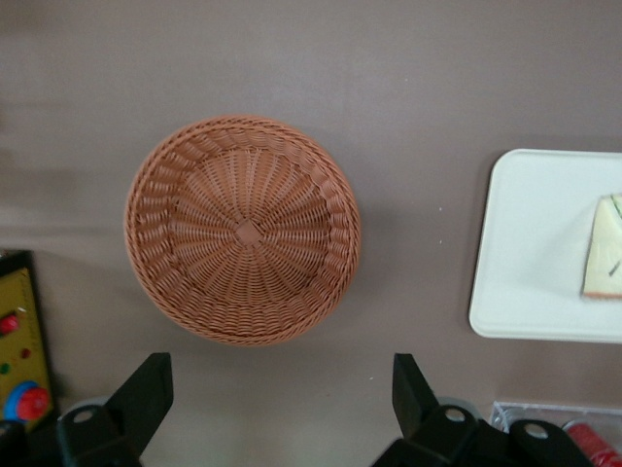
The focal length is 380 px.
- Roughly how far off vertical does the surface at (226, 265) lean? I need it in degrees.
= 86
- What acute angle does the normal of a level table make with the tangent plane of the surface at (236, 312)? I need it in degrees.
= 32
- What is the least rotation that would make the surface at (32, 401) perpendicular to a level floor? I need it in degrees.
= 8
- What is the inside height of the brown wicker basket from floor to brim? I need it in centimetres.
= 4.4
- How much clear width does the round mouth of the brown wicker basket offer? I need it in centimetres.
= 27.4
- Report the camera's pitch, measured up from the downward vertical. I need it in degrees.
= 14
